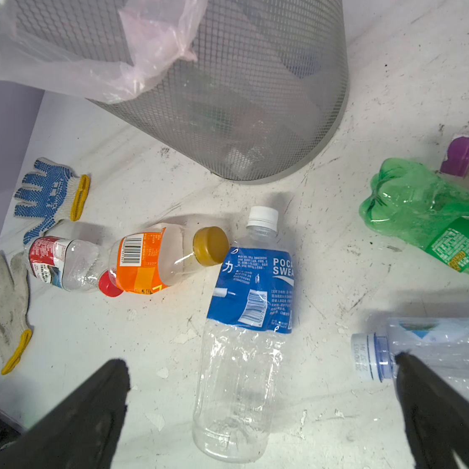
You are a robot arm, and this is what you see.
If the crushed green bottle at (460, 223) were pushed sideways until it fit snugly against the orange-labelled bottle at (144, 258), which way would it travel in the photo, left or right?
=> Left.
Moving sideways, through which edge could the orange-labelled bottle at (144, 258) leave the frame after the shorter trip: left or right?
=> Left.
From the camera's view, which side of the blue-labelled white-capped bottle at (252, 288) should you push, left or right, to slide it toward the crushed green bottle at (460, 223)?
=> Left.
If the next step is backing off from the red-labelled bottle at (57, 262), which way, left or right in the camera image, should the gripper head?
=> Right.
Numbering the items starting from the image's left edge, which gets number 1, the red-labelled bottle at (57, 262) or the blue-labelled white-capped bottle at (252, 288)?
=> The red-labelled bottle.
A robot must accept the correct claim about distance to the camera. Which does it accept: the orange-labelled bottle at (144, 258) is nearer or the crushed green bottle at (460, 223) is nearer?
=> The crushed green bottle is nearer.
